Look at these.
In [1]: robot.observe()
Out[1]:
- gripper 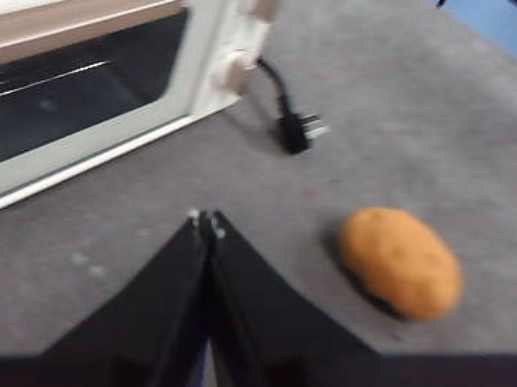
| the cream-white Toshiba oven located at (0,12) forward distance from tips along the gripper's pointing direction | 8.2 inches |
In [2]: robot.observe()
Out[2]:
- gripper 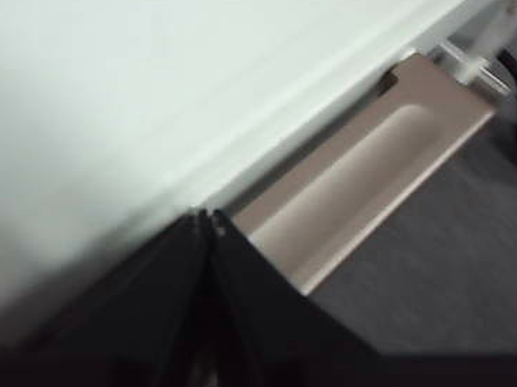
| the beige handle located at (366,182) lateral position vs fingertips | right: 1.5 inches |
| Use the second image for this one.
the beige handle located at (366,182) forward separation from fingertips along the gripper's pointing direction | 1.2 inches |
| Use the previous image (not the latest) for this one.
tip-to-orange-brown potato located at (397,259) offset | right: 5.3 inches / down: 7.7 inches / forward: 11.4 inches |
